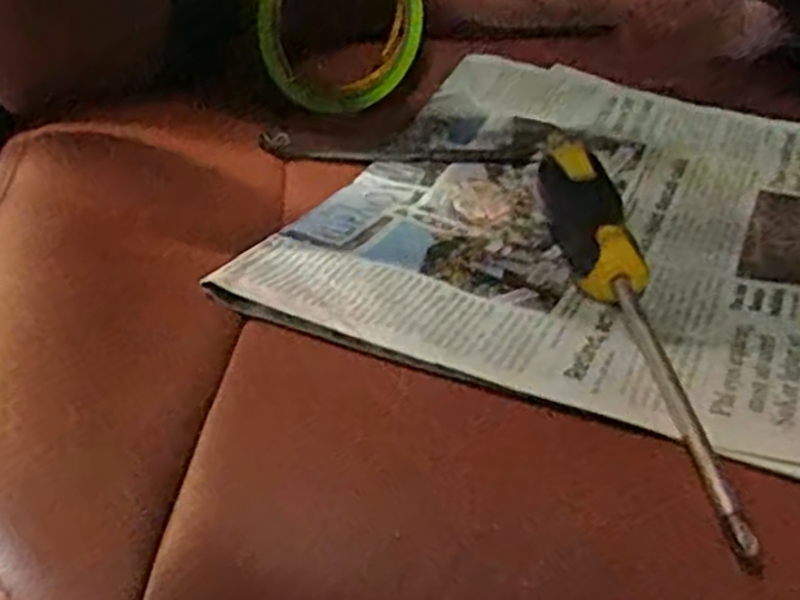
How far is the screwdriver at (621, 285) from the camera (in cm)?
33.7
